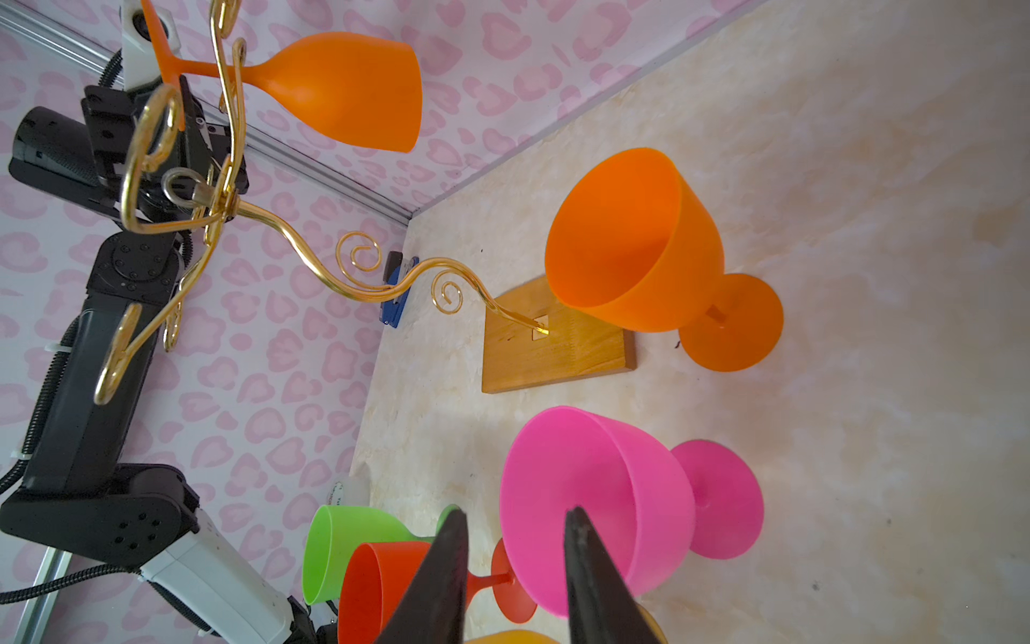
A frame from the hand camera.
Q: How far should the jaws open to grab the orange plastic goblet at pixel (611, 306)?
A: approx. 7.1 cm
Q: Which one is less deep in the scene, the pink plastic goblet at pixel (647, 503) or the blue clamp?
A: the pink plastic goblet
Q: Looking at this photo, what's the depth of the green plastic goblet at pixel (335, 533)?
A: approx. 35.2 cm
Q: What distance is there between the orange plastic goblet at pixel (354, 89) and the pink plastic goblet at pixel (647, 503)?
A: approx. 33.0 cm
